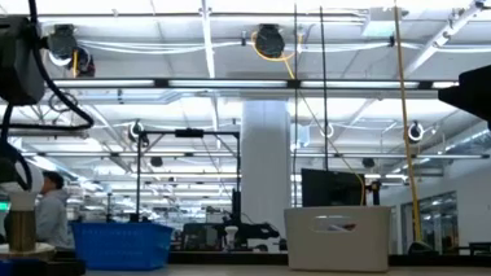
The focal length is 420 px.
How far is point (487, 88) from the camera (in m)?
0.372
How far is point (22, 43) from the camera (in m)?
0.369
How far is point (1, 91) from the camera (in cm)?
37.3
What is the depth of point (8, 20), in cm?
37.3
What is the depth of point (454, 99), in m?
0.425
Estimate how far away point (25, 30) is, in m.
0.375
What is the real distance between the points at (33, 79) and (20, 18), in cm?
5.2
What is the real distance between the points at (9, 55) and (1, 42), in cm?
1.3
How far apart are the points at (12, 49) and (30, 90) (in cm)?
3.7
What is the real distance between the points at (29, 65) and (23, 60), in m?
0.009
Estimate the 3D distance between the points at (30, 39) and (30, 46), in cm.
0.6
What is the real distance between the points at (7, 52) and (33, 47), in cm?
4.3
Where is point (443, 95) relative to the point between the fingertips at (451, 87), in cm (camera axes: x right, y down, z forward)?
0.4, 0.2, 2.2
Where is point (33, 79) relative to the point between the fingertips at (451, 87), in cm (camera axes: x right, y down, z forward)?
-39.0, -0.1, -2.3
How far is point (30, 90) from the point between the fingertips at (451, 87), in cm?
39.1
